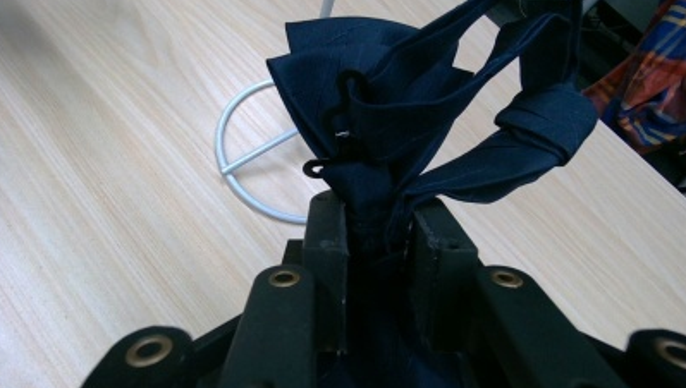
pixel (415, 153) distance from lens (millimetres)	95
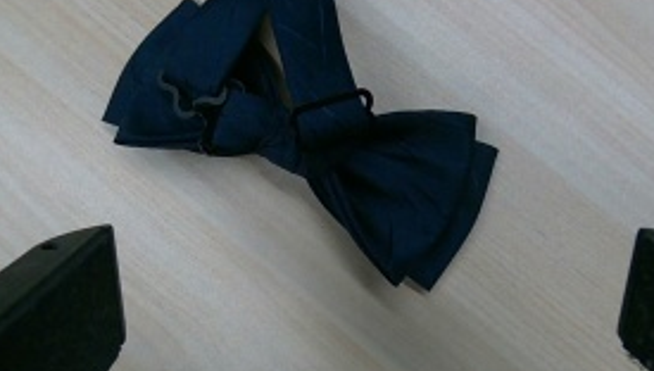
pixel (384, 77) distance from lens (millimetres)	167
